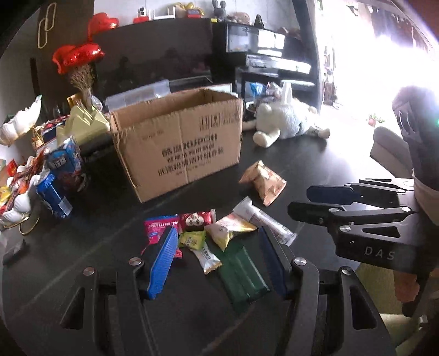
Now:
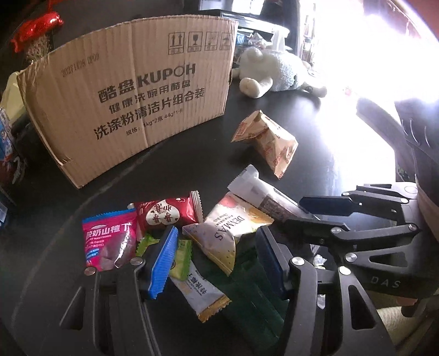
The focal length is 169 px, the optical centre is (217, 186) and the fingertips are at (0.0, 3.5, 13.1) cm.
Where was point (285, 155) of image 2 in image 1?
[273, 191]
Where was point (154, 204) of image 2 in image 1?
[190, 214]
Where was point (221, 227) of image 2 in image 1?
[222, 225]
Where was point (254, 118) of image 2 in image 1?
[254, 167]
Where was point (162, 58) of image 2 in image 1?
[196, 132]
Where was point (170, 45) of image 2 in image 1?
[200, 124]
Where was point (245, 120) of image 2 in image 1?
[249, 168]
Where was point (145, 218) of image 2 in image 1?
[185, 221]
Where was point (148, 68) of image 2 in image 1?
[189, 138]
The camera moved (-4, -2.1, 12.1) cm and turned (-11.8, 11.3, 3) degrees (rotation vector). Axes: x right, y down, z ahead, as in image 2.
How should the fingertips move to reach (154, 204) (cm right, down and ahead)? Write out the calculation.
Match in image 1: (190, 214)
Lens distortion: small
Corrected for the turn = (190, 214) rotated by (11.8, -11.3, -3) degrees = (155, 182)
Parallax in y = 182 − 204 = -22 px
Pixels from centre = 182 − 186 = -4 px
Depth = (focal length × move down − pixels from centre × move ahead) ÷ parallax = (169 × (-2.1) − (-4) × 12.1) ÷ (-22) = (-354.9 − (-48.4)) ÷ (-22) = -306.5 ÷ (-22) = 13.9 cm
Right of the camera ≈ -5.5 cm
Down from the camera ≈ 1.6 cm
Offset = (right, down, depth) − fingertips = (-5.5, 1.6, 13.9) − (0.0, 3.5, 13.1) = (-5.5, -1.9, 0.8) cm
Between the fingers? no
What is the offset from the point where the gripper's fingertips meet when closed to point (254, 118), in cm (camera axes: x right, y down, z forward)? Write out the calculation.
Match in image 1: (254, 167)
Lens distortion: small
Corrected for the turn = (254, 167) rotated by (11.8, -11.3, -3) degrees = (219, 130)
Parallax in x = 219 − 254 = -35 px
Pixels from centre = 219 − 217 = 2 px
Depth = (focal length × move right − pixels from centre × move ahead) ÷ parallax = (169 × (-4) − 2 × 12.1) ÷ (-35) = (-676 − 24.2) ÷ (-35) = -700.2 ÷ (-35) = 20.0 cm
Right of the camera ≈ 4.7 cm
Down from the camera ≈ -8.7 cm
Offset = (right, down, depth) − fingertips = (4.7, -8.7, 20.0) − (0.0, 3.5, 13.1) = (4.7, -12.2, 6.9) cm
Between the fingers? no
